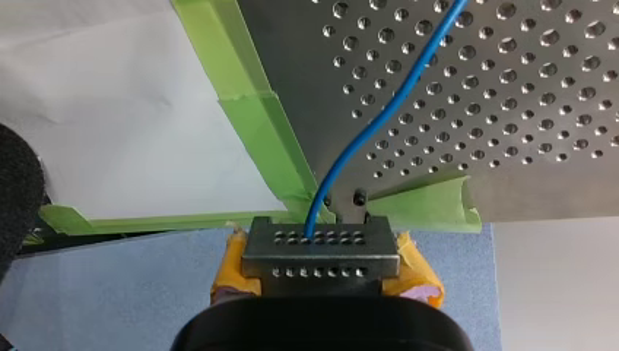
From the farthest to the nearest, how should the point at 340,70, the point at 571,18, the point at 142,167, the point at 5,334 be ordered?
the point at 5,334 → the point at 142,167 → the point at 340,70 → the point at 571,18

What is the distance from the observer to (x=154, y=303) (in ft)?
1.739

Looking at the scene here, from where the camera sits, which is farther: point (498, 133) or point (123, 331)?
point (123, 331)

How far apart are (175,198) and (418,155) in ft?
0.768

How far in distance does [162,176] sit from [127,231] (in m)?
0.136

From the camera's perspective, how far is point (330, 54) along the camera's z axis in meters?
0.260

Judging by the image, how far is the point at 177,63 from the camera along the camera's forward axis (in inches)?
11.37

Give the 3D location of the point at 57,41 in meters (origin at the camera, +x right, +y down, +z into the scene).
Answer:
(-0.172, -0.099, 0.298)

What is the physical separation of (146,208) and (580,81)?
1.255ft

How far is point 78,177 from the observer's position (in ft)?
1.396

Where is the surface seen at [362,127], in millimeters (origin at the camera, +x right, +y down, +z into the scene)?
(35, -41, 300)

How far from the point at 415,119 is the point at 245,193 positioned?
17.2 centimetres

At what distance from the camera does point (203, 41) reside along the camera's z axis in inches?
10.64

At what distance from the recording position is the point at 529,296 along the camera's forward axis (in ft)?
1.807

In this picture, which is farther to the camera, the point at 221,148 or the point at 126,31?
the point at 221,148

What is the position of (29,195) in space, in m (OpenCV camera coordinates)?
(-0.266, 0.007, 0.417)

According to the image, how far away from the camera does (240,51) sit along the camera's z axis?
271 millimetres

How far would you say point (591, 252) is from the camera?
48.1 centimetres

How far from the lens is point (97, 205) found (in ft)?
1.506

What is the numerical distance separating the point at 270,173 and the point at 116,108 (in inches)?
5.02

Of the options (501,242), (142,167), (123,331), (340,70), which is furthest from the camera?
(123,331)

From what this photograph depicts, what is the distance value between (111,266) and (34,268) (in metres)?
0.107

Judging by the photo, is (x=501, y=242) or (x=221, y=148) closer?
(x=221, y=148)
